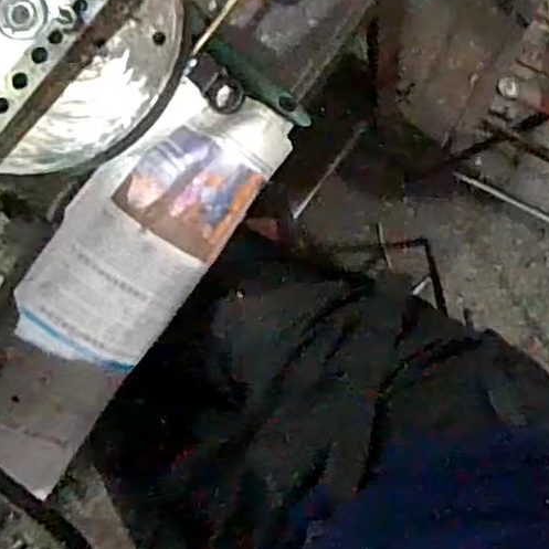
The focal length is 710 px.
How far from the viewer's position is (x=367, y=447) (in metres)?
0.523

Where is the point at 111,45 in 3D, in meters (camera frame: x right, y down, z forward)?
(-0.096, -0.138, 0.430)

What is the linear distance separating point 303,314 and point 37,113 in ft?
0.827

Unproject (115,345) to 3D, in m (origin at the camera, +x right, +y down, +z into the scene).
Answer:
(-0.123, 0.054, 0.580)

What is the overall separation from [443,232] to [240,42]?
775mm

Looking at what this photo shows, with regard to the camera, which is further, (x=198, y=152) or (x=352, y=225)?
(x=352, y=225)

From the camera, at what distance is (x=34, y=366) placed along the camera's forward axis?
57.5cm

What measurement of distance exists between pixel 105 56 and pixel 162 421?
35.3 cm

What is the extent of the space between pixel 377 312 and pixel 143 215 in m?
0.202

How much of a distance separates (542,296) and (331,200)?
0.414 metres

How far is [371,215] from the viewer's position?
4.137 feet

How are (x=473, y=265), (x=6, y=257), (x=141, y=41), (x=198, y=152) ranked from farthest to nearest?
(x=473, y=265)
(x=198, y=152)
(x=6, y=257)
(x=141, y=41)

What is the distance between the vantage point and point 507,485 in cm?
49.1

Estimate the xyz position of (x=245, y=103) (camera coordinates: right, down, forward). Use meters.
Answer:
(-0.021, -0.135, 0.554)

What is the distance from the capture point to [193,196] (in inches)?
21.48

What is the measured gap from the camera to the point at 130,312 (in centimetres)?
55.9

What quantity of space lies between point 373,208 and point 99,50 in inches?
34.58

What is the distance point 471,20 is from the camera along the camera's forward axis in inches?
48.24

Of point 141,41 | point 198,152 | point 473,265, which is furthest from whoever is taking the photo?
point 473,265

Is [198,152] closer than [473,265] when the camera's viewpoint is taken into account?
Yes

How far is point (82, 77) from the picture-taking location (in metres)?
0.432

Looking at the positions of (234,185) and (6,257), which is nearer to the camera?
(6,257)

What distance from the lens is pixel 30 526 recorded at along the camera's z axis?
0.453 meters
